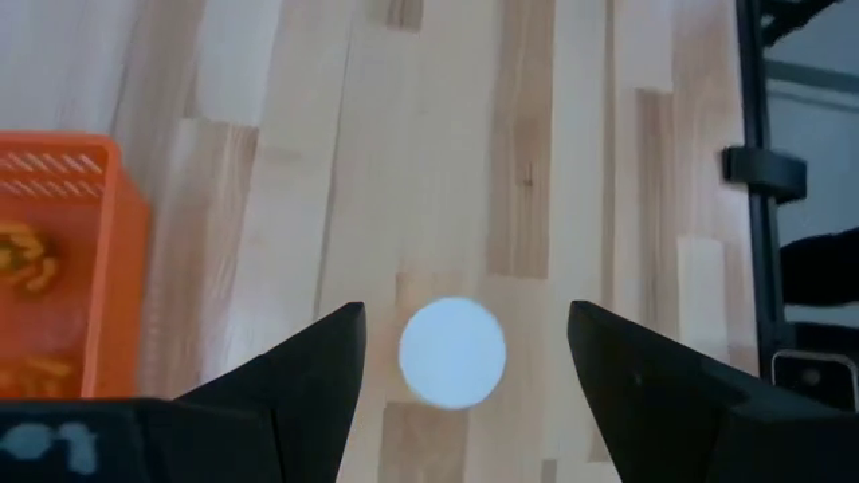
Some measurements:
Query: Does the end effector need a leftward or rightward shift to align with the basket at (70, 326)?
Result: left
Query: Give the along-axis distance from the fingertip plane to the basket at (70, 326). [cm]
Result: 9.3cm
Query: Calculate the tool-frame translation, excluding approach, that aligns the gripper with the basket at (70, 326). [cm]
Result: 19.3cm left, then 5.7cm down
